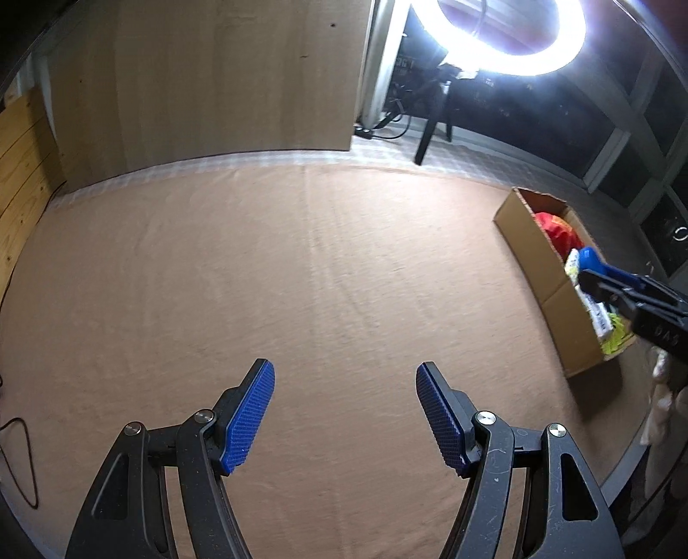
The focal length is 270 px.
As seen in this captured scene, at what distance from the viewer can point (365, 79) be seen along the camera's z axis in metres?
0.35

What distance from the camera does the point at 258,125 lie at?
30.8 centimetres

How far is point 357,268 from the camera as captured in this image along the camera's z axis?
254 millimetres

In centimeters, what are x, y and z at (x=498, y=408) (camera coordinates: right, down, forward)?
(14.2, 10.8, 19.9)

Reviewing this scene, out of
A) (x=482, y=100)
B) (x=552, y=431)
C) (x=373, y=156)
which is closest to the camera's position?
(x=552, y=431)

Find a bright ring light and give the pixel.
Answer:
(508, 38)

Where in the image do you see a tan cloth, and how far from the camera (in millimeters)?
(257, 280), 231 millimeters

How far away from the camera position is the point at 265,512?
135 millimetres

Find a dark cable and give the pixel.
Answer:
(32, 464)

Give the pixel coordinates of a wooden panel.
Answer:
(206, 77)

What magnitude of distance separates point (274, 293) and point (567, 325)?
32.2cm

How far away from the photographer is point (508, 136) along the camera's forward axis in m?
0.52

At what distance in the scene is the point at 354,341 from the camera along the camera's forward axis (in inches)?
8.49

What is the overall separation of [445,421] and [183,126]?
43.4cm

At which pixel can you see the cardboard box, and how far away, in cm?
[531, 240], 27.2 cm

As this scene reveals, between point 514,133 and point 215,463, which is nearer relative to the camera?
point 215,463

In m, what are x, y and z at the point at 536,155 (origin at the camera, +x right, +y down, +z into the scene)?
(0.578, -0.414, 0.560)

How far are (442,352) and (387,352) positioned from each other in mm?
52

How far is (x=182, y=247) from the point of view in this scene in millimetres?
237

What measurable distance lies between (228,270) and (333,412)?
0.518 feet

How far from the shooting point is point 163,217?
0.25 meters

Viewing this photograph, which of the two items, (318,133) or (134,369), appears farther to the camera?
(318,133)
